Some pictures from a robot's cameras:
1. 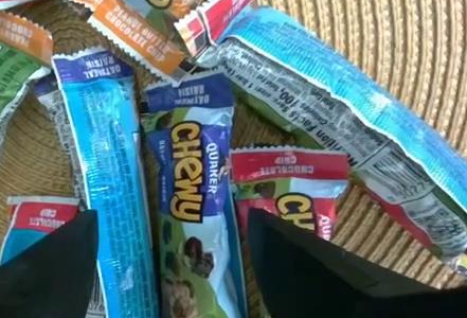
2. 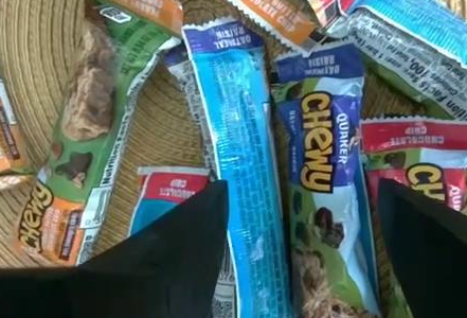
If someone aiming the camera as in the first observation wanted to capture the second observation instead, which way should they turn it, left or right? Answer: left
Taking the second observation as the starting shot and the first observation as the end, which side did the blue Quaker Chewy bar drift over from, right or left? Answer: right
